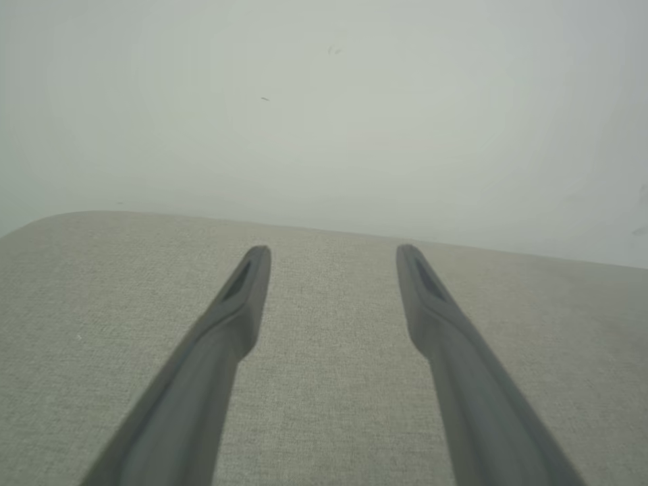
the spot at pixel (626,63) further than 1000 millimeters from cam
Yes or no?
no
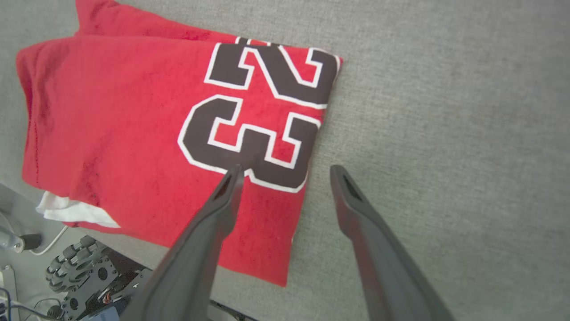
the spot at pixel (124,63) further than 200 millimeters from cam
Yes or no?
no
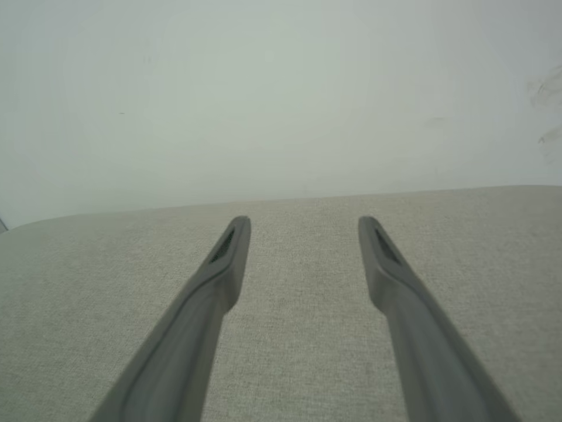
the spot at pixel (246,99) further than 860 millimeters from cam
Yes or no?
no
